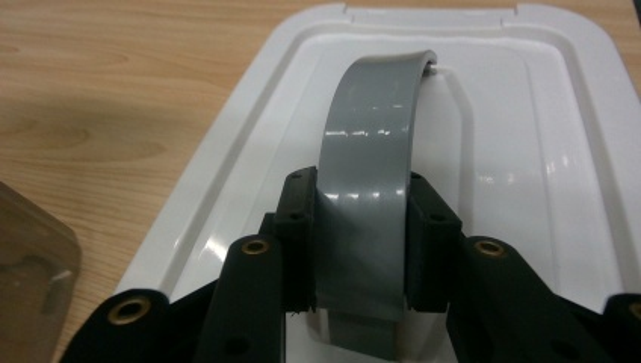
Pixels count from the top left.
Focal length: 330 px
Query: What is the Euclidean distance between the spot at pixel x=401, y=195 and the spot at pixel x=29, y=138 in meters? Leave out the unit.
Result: 0.216
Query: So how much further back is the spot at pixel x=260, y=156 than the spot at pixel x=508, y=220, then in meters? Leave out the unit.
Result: 0.031
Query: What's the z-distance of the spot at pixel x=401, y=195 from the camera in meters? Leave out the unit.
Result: 0.084
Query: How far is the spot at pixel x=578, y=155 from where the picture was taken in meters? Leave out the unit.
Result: 0.137
